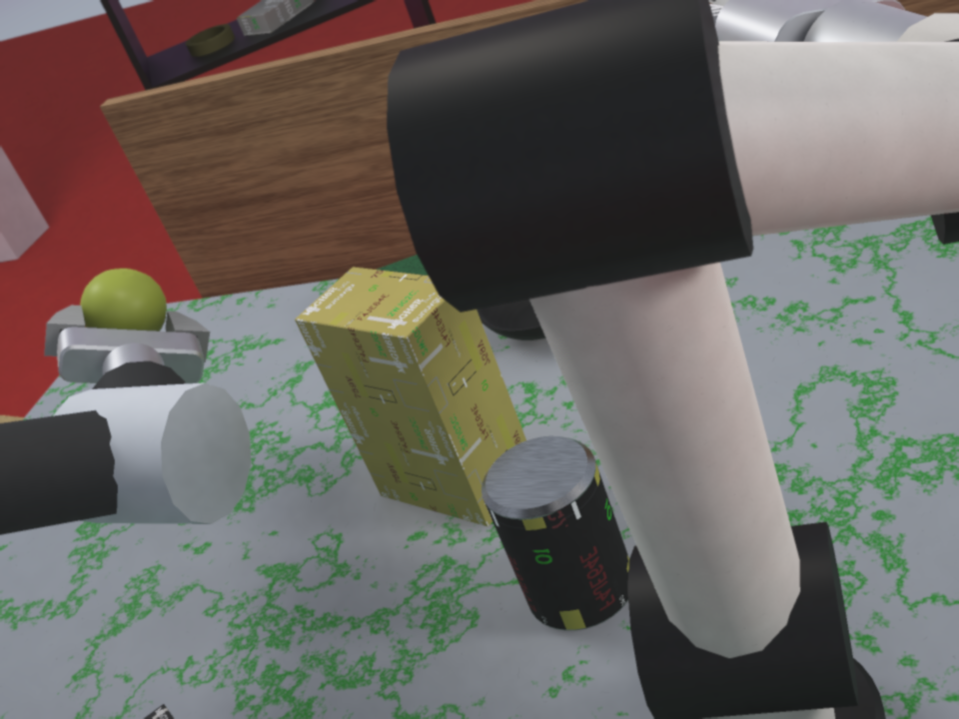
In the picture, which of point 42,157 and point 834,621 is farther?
point 42,157

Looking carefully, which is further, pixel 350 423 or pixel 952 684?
pixel 350 423

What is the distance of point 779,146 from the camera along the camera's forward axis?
15.06 inches

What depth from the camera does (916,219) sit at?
3.330ft

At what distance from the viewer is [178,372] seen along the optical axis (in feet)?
3.09

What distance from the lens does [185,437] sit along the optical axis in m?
0.78

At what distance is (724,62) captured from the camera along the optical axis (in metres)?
0.38

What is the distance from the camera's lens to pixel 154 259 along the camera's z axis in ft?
10.63

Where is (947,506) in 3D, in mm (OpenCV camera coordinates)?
(298, 94, 747)

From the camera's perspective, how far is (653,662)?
0.56 metres

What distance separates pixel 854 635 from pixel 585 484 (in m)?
0.18

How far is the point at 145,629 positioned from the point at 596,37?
0.70 metres

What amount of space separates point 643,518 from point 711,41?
0.661ft

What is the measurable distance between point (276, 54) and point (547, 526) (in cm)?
403.8

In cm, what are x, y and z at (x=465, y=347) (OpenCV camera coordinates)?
(-1.0, -0.9, 82.1)

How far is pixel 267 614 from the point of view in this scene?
0.87 m

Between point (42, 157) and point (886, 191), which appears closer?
point (886, 191)
